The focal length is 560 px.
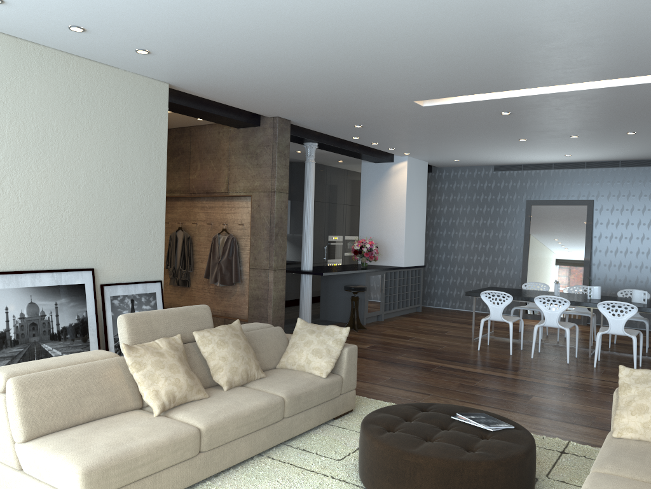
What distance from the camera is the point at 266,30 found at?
4153 millimetres

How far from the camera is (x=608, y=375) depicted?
6438 millimetres

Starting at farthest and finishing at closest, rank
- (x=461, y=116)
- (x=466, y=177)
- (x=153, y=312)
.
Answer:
(x=466, y=177) → (x=461, y=116) → (x=153, y=312)

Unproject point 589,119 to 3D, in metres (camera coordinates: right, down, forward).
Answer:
(3.19, -1.51, 6.81)

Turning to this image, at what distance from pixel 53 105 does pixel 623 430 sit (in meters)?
4.85

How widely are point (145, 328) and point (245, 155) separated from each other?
4152 millimetres

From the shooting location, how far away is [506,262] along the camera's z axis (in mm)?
11265

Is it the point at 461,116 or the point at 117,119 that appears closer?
the point at 117,119

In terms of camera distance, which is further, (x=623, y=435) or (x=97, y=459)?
(x=623, y=435)

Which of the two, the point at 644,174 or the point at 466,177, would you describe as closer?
the point at 644,174

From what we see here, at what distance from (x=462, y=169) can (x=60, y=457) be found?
10.2 meters

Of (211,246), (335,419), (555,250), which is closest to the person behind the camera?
(335,419)

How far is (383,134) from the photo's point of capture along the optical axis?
825cm

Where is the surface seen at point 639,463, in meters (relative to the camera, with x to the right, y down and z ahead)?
(1.62, 1.13, 2.91)

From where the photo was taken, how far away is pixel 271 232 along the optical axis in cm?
730

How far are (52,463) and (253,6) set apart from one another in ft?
9.61

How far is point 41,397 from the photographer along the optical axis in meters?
3.08

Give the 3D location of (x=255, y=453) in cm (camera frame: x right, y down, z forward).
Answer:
(-46, 137, 370)

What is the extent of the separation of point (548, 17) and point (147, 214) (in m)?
3.93

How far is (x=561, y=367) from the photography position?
6810mm

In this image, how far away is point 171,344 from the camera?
382 centimetres

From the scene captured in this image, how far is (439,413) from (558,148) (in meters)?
6.67

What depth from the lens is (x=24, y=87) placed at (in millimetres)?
4545
